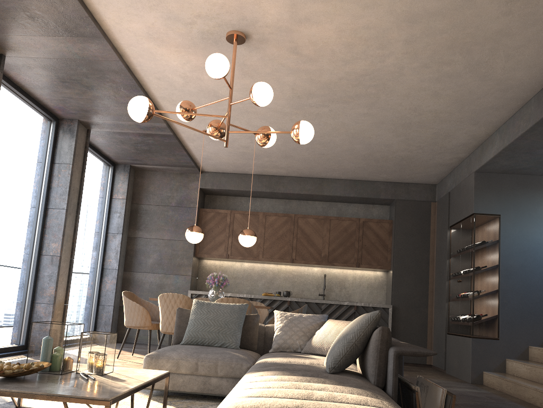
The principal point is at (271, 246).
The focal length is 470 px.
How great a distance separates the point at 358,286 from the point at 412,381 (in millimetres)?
2816

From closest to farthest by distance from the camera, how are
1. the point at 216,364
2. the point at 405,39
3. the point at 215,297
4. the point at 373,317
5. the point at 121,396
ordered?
the point at 121,396 < the point at 373,317 < the point at 216,364 < the point at 405,39 < the point at 215,297

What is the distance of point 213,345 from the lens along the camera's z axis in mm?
4057

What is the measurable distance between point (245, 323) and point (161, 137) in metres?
3.45

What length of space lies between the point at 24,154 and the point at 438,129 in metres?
4.97

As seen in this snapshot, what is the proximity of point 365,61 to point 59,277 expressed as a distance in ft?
14.6

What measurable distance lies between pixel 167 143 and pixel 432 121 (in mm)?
3643

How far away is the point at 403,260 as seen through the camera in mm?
7838

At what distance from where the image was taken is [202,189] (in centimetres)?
833

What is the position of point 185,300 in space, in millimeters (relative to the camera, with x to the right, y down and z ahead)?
(-951, 589, 5169)

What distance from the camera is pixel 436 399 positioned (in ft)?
9.00

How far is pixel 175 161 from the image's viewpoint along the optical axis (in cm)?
766

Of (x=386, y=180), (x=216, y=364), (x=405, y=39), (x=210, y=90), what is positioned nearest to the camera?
(x=216, y=364)

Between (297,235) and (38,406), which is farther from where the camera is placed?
(297,235)

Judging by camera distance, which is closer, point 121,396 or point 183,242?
point 121,396

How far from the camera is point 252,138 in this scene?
6480mm

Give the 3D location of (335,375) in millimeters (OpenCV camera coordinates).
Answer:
(378, 752, 2749)

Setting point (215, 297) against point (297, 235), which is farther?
point (297, 235)

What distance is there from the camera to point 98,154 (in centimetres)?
736

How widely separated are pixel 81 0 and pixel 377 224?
226 inches

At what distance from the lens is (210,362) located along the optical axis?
355cm

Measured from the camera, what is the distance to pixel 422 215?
26.0ft

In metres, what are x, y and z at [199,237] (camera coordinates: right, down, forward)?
(-0.94, -0.12, 6.06)
